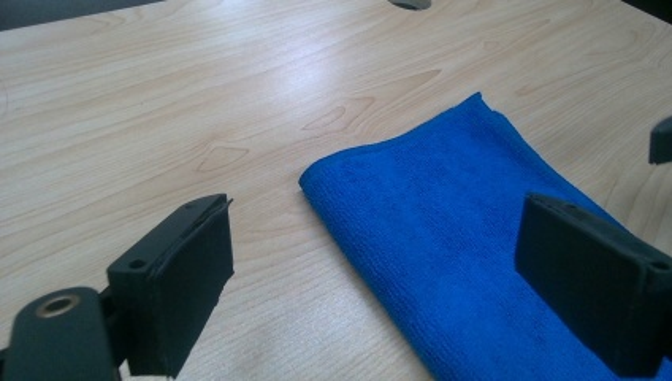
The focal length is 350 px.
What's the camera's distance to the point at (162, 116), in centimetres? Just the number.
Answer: 21.4
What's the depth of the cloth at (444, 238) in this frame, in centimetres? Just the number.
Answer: 18.0
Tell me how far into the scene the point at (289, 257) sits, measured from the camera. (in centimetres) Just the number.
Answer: 16.9
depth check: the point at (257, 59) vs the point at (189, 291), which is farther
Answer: point at (257, 59)
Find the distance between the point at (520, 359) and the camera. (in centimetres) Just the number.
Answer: 14.5
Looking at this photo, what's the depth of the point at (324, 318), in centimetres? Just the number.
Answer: 15.5
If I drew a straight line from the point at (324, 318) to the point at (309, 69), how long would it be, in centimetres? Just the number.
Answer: 18.2
